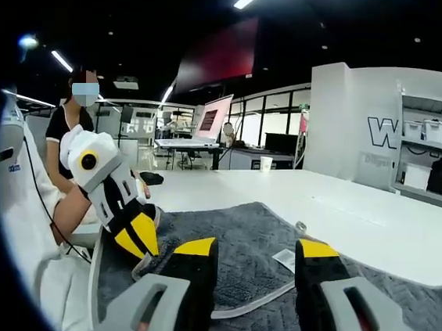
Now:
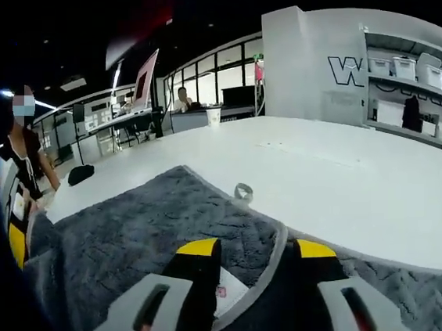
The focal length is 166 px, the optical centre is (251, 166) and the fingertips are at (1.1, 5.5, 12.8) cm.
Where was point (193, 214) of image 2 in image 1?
[276, 233]
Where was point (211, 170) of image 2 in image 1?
[276, 209]
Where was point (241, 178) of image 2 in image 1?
[299, 219]
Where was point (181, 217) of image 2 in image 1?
[268, 234]
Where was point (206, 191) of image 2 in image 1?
[279, 222]
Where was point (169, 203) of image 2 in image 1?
[257, 225]
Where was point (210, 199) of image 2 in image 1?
[284, 226]
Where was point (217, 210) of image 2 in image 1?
[290, 233]
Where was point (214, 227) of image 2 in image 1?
[290, 241]
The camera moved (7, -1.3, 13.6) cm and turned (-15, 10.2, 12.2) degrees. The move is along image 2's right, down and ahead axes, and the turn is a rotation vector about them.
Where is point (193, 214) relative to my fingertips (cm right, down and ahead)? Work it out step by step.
In image 1: (276, 233)
Lens distortion: too large to triangulate
Estimated depth ≈ 16.1 cm
Right of the camera ≈ -6.1 cm
Down from the camera ≈ 5.0 cm
From the fingertips = (right, down, depth) - fingertips = (-6.1, 5.0, 16.1) - (1.1, 5.5, 12.8) = (-7.2, -0.5, 3.3) cm
Between the fingers? no
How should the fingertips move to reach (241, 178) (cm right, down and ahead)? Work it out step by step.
In image 1: (299, 219)
Lens distortion: too large to triangulate
Estimated depth ≈ 25.4 cm
Right of the camera = (x - centre x) × depth / focal length = (241 - 251) × 25.4 / 166 = -1.5 cm
Down from the camera = (y - centre y) × depth / focal length = (178 - 166) × 25.4 / 166 = 1.8 cm
From the fingertips = (right, down, depth) - fingertips = (-1.5, 1.8, 25.4) - (1.1, 5.5, 12.8) = (-2.6, -3.7, 12.6) cm
Between the fingers? no
